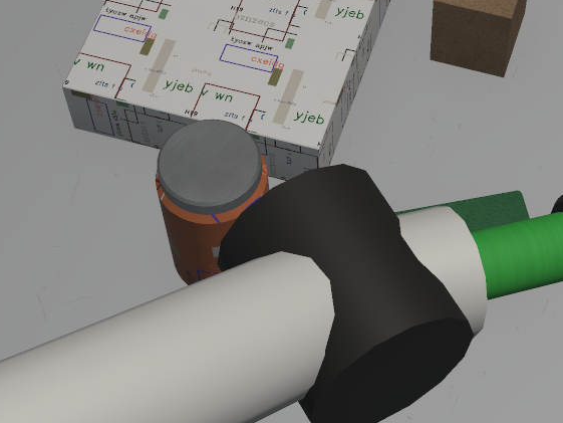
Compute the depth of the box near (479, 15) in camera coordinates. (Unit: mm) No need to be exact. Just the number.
1142

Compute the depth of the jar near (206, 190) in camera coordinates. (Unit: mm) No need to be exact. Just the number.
997

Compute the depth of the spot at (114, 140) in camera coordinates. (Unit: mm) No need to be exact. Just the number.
1186

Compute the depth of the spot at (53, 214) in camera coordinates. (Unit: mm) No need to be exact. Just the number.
1151

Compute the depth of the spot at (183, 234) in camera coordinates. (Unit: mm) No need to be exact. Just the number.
1031

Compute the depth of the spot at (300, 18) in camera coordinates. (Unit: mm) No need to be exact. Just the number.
1169

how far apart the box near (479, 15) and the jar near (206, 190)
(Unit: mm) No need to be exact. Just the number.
292

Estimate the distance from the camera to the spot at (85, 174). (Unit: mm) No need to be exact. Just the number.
1169

